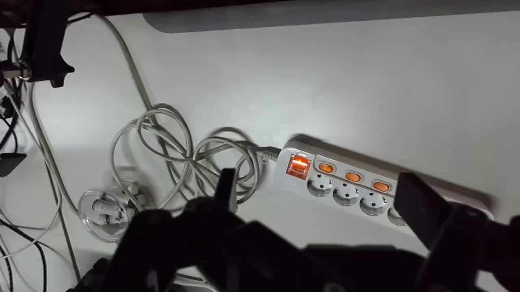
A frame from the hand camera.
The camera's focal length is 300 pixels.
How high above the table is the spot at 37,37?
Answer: 18.5 centimeters.
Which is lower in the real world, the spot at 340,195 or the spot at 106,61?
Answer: The spot at 106,61.
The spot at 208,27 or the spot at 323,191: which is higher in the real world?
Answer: The spot at 323,191.
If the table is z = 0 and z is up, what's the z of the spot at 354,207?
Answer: 3.9 centimeters.
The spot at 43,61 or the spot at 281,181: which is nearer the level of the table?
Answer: The spot at 281,181.
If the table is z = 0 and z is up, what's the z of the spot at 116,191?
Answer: 2.1 centimeters.
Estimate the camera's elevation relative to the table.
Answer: 47.2 centimeters.
